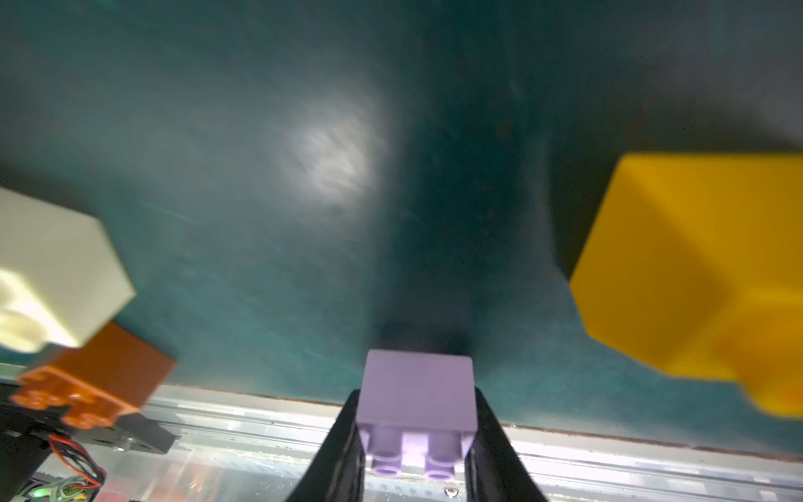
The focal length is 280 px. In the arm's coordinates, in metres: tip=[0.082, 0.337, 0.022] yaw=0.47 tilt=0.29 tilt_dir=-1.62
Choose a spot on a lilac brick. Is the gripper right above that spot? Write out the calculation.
Lilac brick: pixel (416, 386)
Going straight down, the gripper lands at: (408, 408)
Error right in the picture ≈ 0.003 m
Error up in the picture ≈ 0.021 m
Picture right, in the arm's axes = (cos(yaw), sin(yaw)) = (cos(0.47), sin(0.47)) = (0.892, 0.453)
Picture up, in the arm's axes = (-sin(yaw), cos(yaw)) = (-0.453, 0.892)
Move = error right × picture right + error up × picture up = 0.003 × (0.892, 0.453) + 0.021 × (-0.453, 0.892) = (-0.007, 0.020) m
Target = tip + move = (0.082, 0.337) + (-0.007, 0.020) = (0.075, 0.357) m
Distance to move = √((-0.007)² + 0.020²) = 0.021 m
Lined up (within 0.02 m)? 0.021 ≥ 0.02, so no
